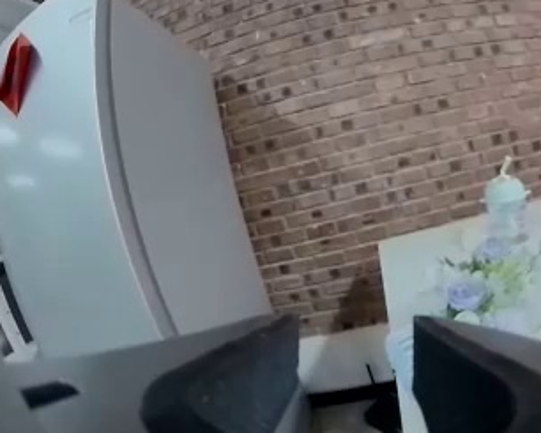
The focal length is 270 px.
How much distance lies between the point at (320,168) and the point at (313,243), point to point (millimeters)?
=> Straight line: 282 mm.
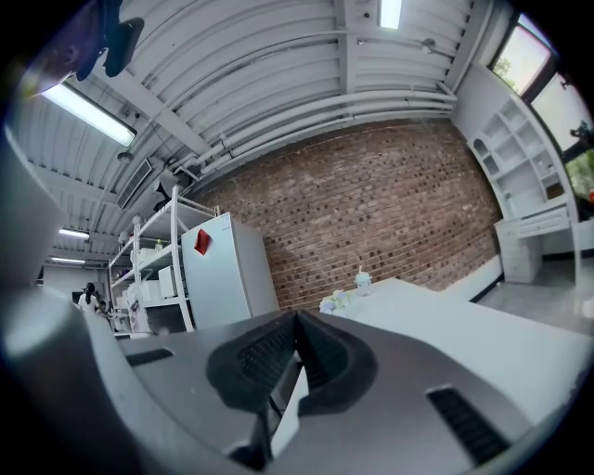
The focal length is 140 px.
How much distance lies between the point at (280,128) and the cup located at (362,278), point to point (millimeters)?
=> Straight line: 1703 mm.
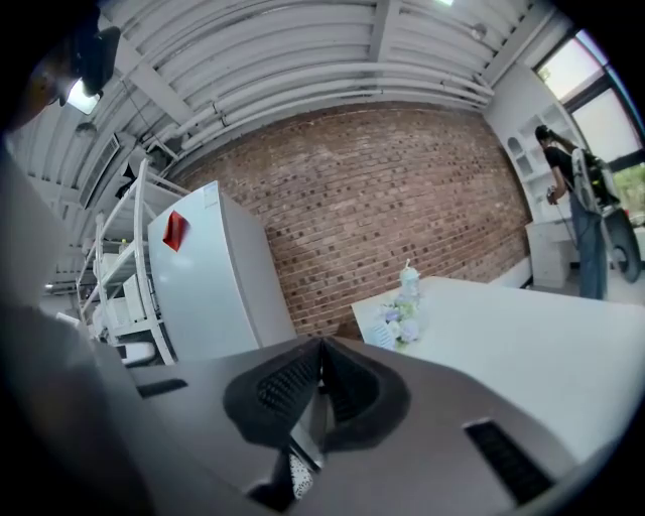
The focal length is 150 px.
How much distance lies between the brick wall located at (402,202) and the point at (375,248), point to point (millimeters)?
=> Straight line: 460 mm.
